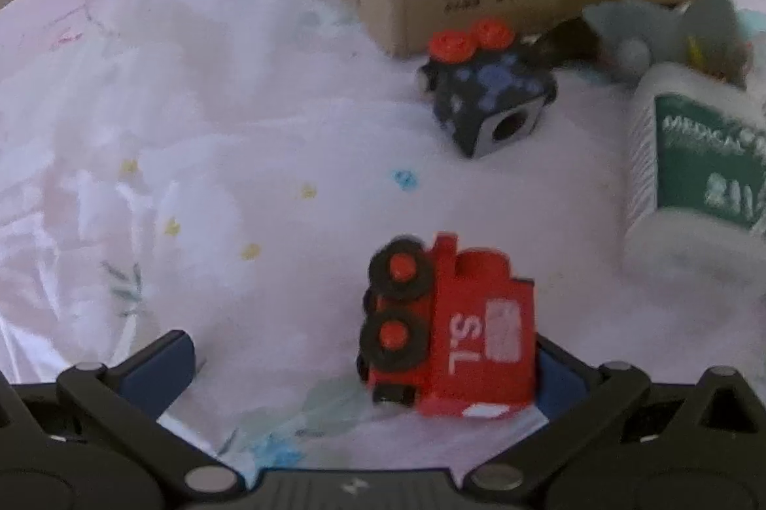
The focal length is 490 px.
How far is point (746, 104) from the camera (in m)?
0.15
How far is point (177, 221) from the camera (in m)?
0.18
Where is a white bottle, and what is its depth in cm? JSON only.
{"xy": [699, 145], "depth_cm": 13.7}
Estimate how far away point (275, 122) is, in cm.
20.1
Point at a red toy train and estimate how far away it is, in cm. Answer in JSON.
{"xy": [449, 328], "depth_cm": 12.5}
